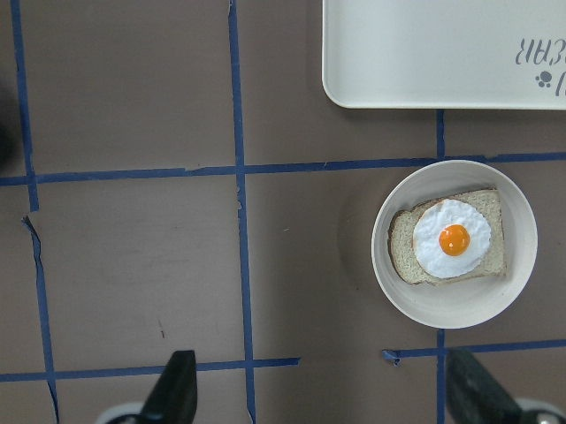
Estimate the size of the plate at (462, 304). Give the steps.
True span ≈ 19.9 cm
Edge pixels: (454, 160), (454, 328)
Span in pixels = 328 - 160 = 168 px
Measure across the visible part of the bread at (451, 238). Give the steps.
True span ≈ 13.7 cm
Edge pixels: (389, 249), (502, 230)
Span in pixels = sqrt((502 - 389)^2 + (249 - 230)^2) = 115 px
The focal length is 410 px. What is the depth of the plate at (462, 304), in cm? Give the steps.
Distance = focal length * true span / span in pixels = 410 * 19.9 / 168 = 48.6 cm
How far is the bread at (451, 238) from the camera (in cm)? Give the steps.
Distance = focal length * true span / span in pixels = 410 * 13.7 / 115 = 48.8 cm
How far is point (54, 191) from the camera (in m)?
0.475
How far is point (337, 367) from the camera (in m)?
0.511
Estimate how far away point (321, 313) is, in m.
0.504
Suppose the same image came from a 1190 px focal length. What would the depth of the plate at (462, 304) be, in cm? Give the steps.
Distance = focal length * true span / span in pixels = 1190 * 19.9 / 168 = 141.0 cm
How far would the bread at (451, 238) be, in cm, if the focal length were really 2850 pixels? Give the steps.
Distance = focal length * true span / span in pixels = 2850 * 13.7 / 115 = 339.5 cm
